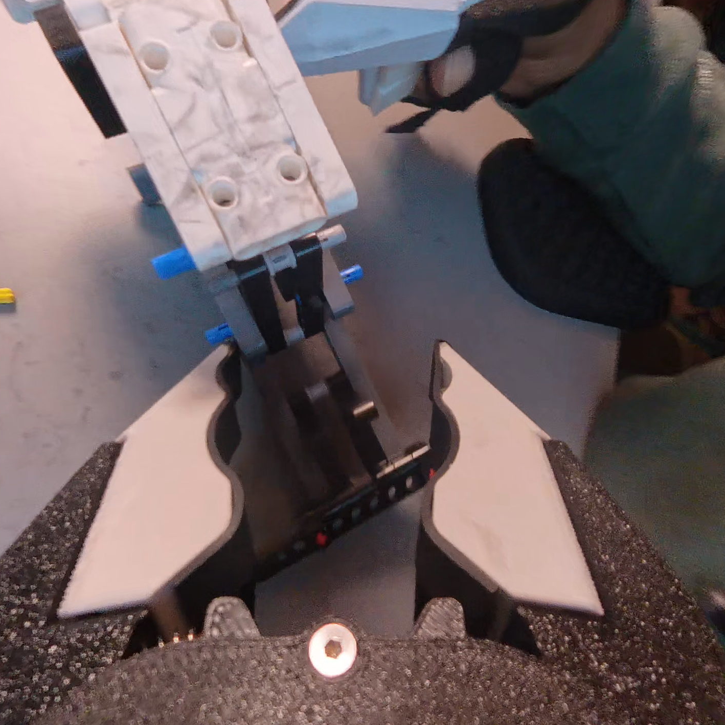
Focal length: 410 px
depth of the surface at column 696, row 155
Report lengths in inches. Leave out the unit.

10.4

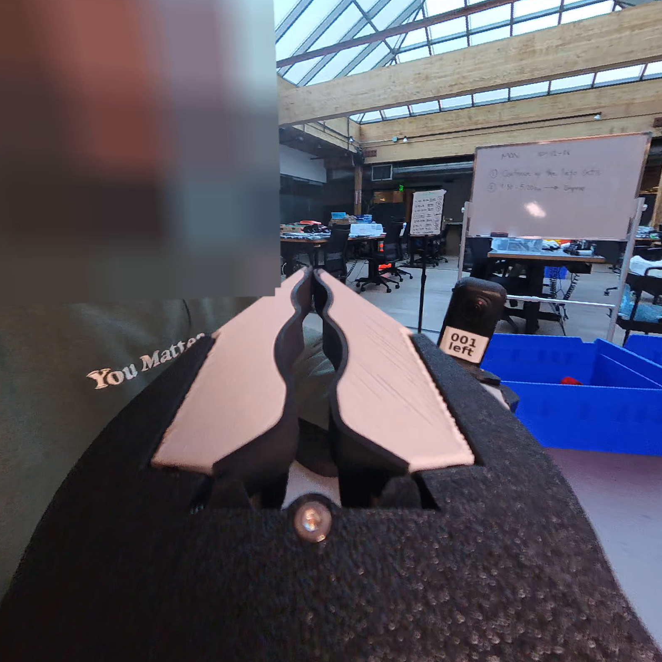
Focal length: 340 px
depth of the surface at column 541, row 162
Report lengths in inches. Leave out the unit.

83.7

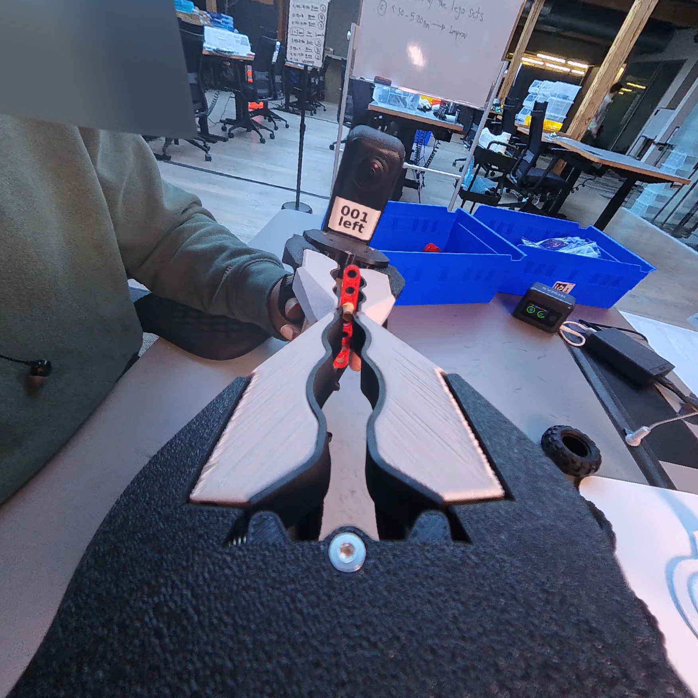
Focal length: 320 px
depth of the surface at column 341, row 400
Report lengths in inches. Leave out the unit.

14.4

